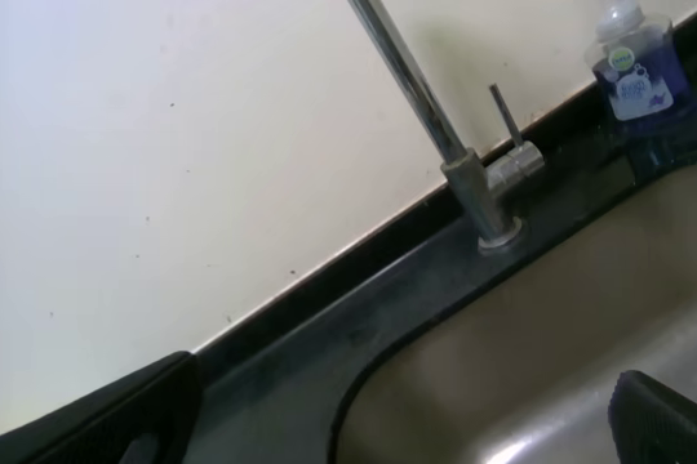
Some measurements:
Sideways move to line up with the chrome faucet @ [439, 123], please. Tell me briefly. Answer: It's 24mm right.
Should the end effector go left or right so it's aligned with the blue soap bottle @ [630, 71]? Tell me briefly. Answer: right
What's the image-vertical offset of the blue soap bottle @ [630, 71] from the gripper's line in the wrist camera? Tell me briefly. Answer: 24mm up.
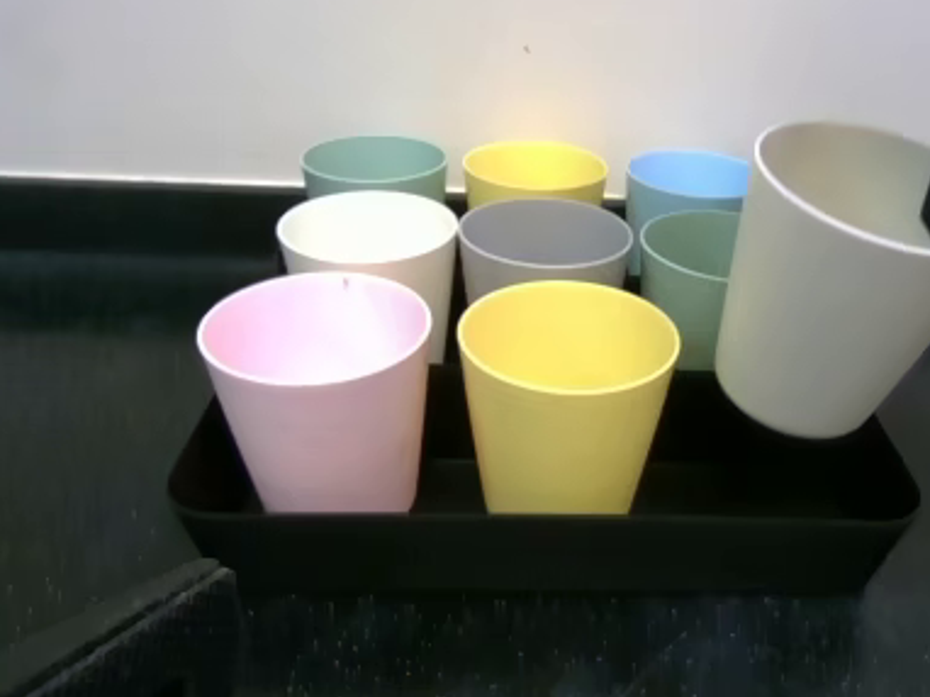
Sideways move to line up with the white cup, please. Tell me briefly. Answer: It's 65mm right.
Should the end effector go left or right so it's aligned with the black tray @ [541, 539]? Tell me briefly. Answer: left
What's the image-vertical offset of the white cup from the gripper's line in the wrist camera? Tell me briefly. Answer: 3mm up.
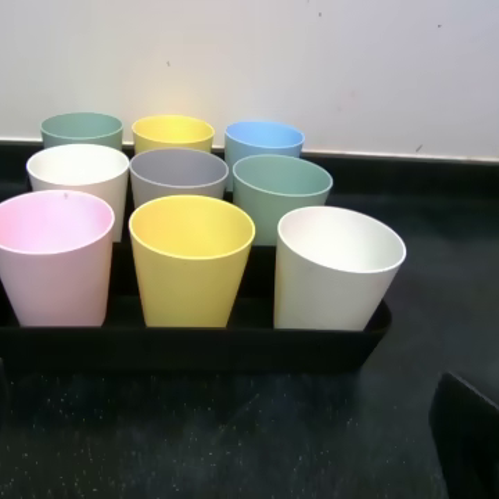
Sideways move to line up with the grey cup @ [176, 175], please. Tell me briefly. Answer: It's 34mm left.
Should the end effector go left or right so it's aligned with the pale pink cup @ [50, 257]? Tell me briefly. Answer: left
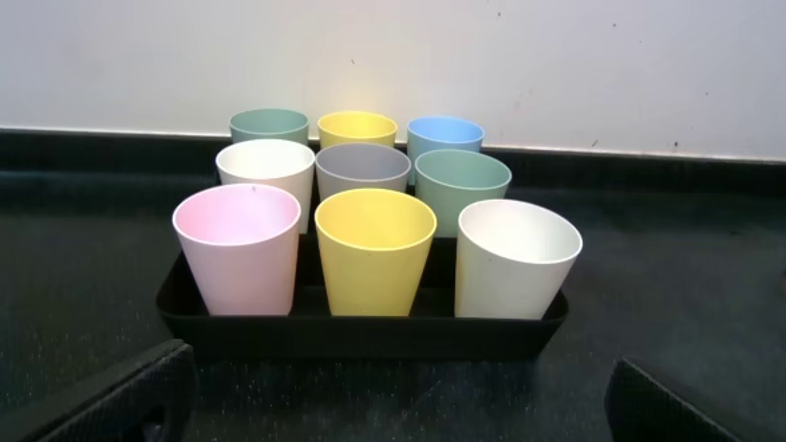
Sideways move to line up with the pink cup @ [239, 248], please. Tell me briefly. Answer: It's 85mm left.
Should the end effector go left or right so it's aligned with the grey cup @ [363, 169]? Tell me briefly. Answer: left
